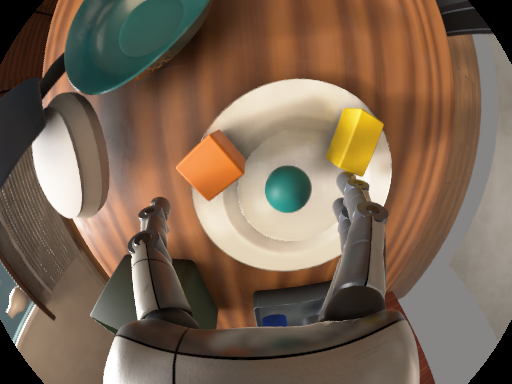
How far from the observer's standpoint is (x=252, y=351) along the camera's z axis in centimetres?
2.2

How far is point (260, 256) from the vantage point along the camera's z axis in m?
0.199

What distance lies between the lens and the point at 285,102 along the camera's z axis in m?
0.126

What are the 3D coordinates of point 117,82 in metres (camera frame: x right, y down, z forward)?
(-0.122, -0.096, 0.094)

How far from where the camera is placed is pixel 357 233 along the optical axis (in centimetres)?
5.8

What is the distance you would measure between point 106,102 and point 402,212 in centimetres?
43.0

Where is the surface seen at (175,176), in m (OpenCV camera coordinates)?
(-0.085, -0.016, 0.167)

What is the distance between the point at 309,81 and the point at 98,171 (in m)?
0.195

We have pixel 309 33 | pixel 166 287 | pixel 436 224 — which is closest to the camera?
pixel 166 287

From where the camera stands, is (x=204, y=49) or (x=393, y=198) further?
(x=393, y=198)

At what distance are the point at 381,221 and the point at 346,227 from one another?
0.037 meters

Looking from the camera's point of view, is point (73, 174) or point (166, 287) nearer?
point (166, 287)

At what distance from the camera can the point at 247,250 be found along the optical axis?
0.635 ft

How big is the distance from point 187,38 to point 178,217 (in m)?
0.182

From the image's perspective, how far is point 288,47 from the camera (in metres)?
0.115

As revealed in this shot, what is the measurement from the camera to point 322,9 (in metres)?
0.092

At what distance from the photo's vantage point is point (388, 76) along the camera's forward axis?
4.75 inches

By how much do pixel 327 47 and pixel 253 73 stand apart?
7.9 cm

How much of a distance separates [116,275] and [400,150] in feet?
1.405

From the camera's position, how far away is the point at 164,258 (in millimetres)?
68

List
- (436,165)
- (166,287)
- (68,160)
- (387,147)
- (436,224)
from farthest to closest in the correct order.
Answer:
(436,224)
(436,165)
(387,147)
(68,160)
(166,287)

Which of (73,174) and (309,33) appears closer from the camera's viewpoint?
(73,174)

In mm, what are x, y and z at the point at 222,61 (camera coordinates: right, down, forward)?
(-30, -116, 120)
